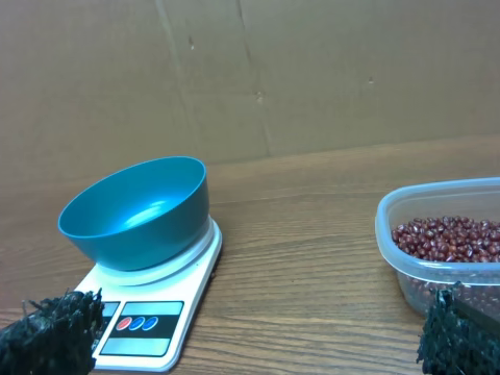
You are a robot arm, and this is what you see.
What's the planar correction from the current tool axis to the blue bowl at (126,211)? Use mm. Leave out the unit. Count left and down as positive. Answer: [+185, +143]
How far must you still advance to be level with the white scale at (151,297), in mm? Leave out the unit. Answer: 189
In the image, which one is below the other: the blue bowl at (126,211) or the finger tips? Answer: The finger tips
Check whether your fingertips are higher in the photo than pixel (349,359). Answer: Yes
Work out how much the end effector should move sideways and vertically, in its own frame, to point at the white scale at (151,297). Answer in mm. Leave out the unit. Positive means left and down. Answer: [+117, +172]
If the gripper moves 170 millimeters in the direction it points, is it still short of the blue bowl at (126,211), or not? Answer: Yes
